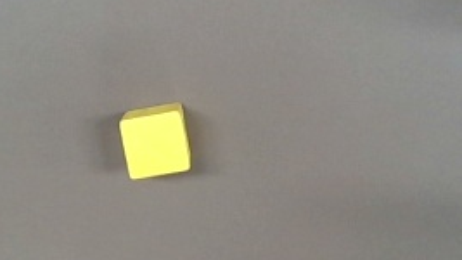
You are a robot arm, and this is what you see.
The breadth of the small yellow cube near (153, 132) is about 5.1 cm.
By my estimate, the small yellow cube near (153, 132) is 52.9 cm from the camera.
